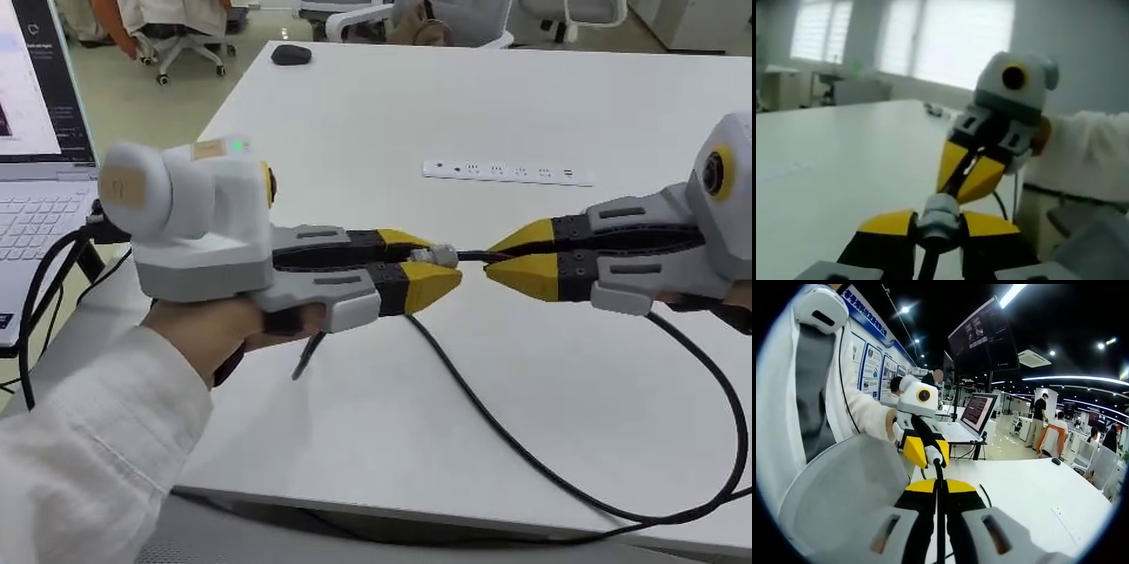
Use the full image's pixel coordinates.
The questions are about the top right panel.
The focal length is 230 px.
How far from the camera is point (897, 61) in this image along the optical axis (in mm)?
2711

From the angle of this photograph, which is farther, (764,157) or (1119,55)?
(1119,55)

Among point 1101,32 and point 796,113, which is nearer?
point 796,113

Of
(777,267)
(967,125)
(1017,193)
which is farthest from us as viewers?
(1017,193)

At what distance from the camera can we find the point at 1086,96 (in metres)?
2.011

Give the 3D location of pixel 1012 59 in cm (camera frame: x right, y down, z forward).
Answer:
(7.2, -7.9, 21.3)

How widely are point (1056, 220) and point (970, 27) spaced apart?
6.887 ft

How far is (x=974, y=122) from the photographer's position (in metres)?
0.223

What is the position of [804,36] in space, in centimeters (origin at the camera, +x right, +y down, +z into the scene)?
(-248.4, -177.2, 322.1)

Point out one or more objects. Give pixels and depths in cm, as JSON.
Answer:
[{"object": "gland", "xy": [941, 220], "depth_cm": 10.1}]

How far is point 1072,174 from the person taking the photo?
0.933ft

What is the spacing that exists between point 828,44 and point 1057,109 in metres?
3.341

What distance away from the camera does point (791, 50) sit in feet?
11.188

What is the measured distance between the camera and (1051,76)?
0.224 m

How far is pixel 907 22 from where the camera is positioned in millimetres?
2544

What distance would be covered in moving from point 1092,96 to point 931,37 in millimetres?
1942

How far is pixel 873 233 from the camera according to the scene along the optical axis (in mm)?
83

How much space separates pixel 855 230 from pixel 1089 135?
0.451 m
